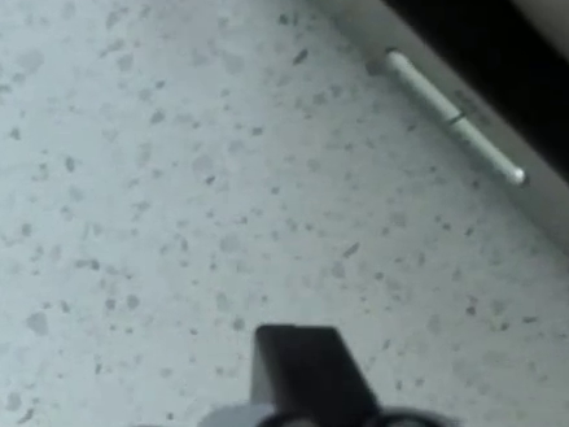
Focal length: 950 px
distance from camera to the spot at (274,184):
231 mm
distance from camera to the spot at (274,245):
229 mm
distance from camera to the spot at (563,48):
195 mm
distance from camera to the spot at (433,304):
236 mm
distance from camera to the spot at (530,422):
238 mm
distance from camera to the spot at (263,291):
227 mm
